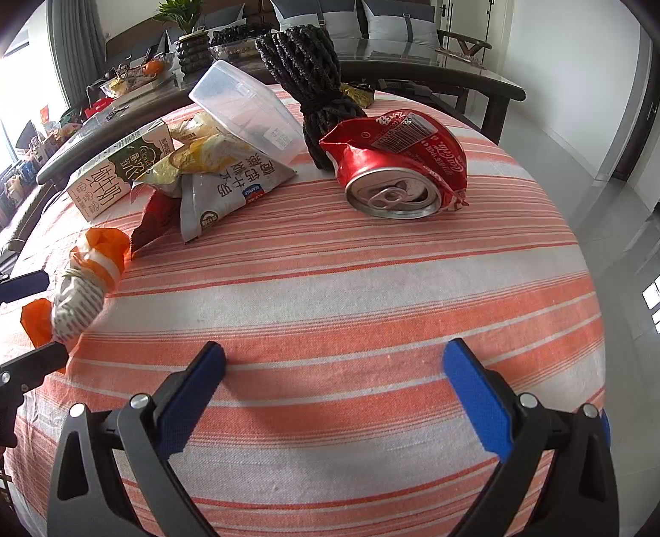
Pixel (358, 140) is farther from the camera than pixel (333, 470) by 54 mm.
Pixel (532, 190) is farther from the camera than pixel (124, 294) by 55 mm.
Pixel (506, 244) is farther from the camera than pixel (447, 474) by 71 mm.
